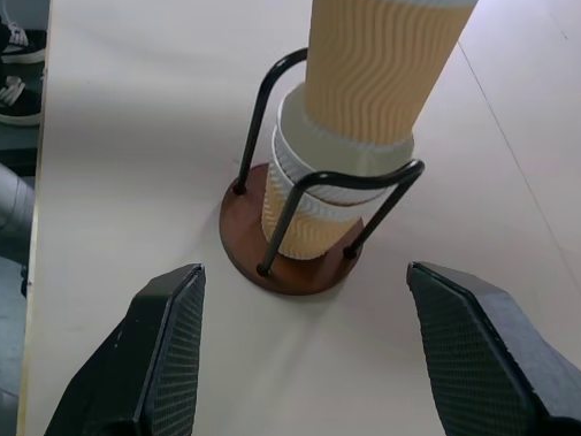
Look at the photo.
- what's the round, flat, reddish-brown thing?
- the holder's wooden base
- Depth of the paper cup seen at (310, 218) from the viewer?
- About 24.5 centimeters.
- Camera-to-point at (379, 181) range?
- About 21.0 centimeters.
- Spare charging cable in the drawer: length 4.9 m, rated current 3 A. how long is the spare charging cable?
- The spare charging cable is 4.9 m long.
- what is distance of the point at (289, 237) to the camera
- About 27.6 centimeters.
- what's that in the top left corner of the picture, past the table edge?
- Those are dark shoes with white laces.
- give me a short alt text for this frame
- A gripper's view of ribbed paper cups stacked in a black wire holder on a white table.
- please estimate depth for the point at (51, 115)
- About 33.1 centimeters.
